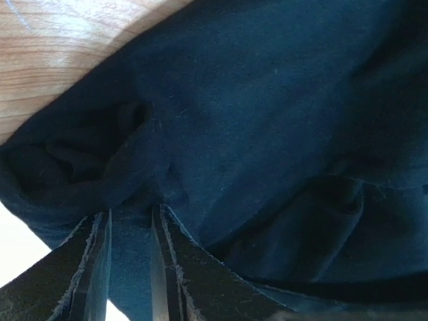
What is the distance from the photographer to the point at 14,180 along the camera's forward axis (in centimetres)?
13.4

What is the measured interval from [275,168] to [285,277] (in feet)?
0.238

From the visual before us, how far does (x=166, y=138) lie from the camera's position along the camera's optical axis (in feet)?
0.522

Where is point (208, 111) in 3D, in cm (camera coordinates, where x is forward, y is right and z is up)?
(16.4, -0.3, 1.7)

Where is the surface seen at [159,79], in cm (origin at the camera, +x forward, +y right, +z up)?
(14.6, -1.7, 2.5)

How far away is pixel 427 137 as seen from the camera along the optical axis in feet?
0.672

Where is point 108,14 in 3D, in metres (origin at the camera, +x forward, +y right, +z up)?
(0.126, -0.029, 0.040)

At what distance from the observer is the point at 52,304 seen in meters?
0.070

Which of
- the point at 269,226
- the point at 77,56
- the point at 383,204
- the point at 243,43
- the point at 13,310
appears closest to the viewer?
the point at 13,310

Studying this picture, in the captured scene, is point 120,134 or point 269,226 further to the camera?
point 269,226

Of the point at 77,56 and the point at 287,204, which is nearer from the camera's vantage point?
the point at 77,56

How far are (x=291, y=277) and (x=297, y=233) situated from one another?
2.6 centimetres

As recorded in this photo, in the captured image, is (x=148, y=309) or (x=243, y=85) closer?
(x=243, y=85)

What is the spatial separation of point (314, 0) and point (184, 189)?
0.078 m

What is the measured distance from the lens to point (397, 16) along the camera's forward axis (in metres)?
0.183

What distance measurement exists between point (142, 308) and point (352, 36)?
5.13 inches

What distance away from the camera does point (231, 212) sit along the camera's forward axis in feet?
0.695

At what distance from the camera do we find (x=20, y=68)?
0.397 ft

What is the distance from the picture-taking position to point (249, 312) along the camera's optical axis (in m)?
0.073

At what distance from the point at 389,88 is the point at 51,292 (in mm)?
164

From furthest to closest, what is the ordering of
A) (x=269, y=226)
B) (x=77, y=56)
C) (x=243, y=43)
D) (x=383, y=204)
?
(x=383, y=204) > (x=269, y=226) > (x=243, y=43) > (x=77, y=56)

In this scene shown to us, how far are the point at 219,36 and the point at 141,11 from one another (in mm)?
26

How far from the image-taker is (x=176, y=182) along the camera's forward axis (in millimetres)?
171
